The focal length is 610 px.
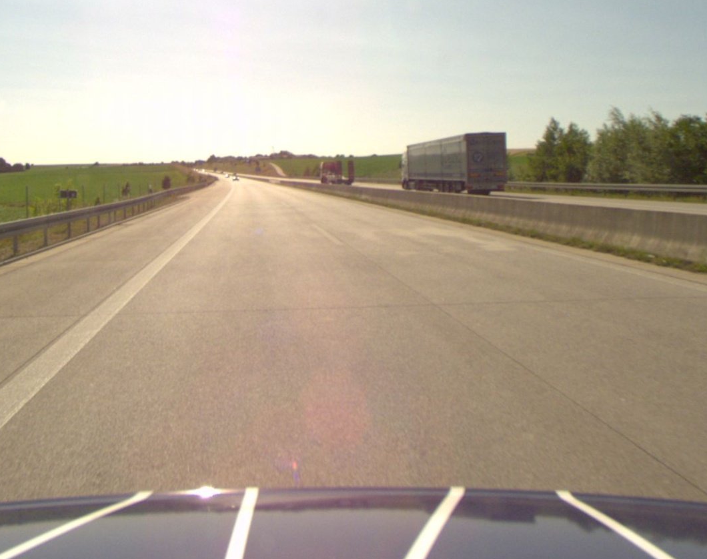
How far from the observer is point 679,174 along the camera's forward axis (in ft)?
129

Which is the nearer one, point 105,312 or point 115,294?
point 105,312

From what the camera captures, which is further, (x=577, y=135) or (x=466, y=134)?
(x=577, y=135)

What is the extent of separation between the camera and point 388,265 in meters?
11.4

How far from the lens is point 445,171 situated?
43126mm

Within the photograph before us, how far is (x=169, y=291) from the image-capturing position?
8.89 metres

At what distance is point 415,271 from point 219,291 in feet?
11.3

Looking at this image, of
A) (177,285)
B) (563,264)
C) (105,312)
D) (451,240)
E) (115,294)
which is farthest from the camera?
(451,240)

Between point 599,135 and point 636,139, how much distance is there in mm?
3737

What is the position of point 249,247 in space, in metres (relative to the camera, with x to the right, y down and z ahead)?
(-2.50, -0.74, 14.11)

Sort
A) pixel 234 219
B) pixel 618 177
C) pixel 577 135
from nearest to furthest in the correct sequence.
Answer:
pixel 234 219 < pixel 618 177 < pixel 577 135

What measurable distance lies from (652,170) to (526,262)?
30.1m

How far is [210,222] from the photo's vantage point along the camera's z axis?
21796mm

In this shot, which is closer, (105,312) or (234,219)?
(105,312)

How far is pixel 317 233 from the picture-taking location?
1731 centimetres

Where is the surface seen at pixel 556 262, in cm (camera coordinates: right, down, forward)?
(341, -36, 1140)

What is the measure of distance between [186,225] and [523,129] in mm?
23496

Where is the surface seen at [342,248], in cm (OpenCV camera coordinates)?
(-34, -72, 1389)

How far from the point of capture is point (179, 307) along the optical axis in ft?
25.7

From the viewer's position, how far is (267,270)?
10.9 m

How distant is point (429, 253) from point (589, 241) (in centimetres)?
309

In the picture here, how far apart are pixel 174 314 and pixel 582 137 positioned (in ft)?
157

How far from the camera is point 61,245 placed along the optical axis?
1477 centimetres
